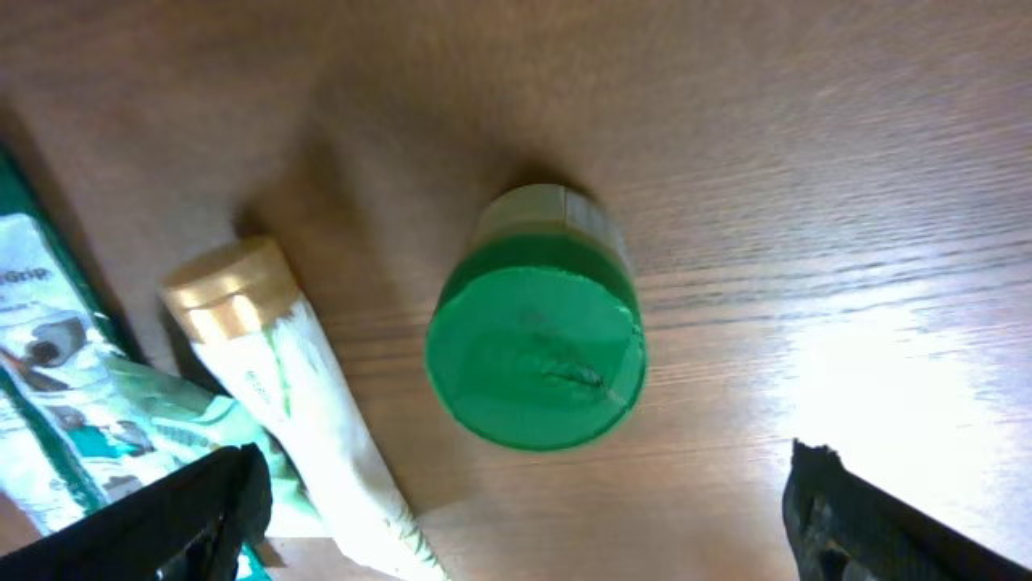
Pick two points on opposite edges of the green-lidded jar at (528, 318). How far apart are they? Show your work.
Real span ~ 9.7 cm
Endpoints: (506, 192), (553, 451)
Apparent span = sqrt((553 - 506)**2 + (451 - 192)**2) = 263 px
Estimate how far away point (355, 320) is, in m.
0.25
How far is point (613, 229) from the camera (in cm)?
20.3
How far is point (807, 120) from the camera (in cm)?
19.5
